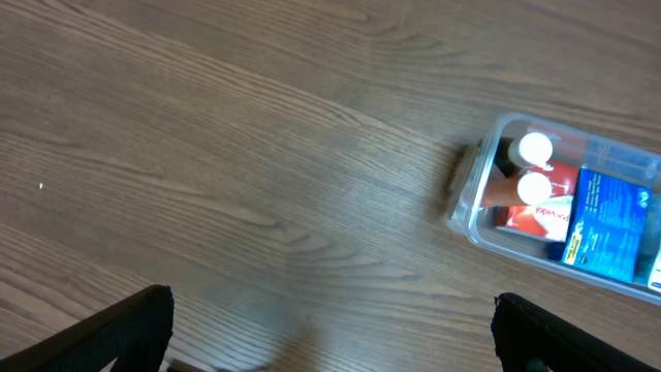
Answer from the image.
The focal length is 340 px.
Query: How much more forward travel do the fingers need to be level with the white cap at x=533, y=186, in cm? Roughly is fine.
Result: 19 centimeters.
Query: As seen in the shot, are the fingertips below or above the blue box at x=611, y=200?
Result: Below.
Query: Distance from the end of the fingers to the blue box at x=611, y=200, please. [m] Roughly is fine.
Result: 0.42 meters.
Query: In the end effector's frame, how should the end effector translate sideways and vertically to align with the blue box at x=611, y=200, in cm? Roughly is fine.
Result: 32 centimeters to the right; 11 centimeters down.
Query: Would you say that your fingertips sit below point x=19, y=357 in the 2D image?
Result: No.
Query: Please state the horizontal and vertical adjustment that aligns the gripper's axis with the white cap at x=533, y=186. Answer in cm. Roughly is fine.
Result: 18 centimeters to the right; 6 centimeters down.
